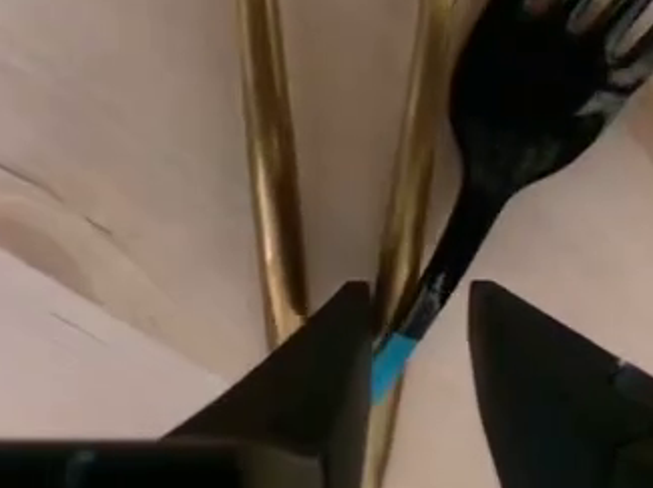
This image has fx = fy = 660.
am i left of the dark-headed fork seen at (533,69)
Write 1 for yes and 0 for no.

1

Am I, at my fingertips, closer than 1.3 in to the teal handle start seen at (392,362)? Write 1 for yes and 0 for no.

1

